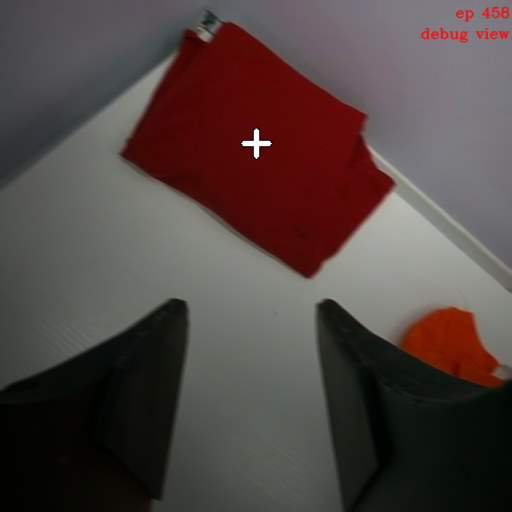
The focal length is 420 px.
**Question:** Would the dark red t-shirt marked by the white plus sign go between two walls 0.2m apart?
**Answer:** Nope.

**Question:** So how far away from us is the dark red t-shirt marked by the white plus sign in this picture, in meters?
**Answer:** 0.472

